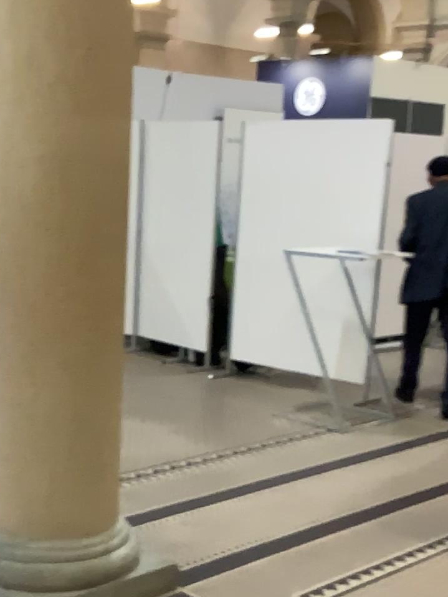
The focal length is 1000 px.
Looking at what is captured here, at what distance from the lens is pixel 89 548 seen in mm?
3518

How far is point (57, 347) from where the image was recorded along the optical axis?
3358 mm

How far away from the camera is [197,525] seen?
14.3ft

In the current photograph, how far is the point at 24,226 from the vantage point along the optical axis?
3.28 m

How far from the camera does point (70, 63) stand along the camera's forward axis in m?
3.25

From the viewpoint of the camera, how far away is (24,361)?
11.0ft
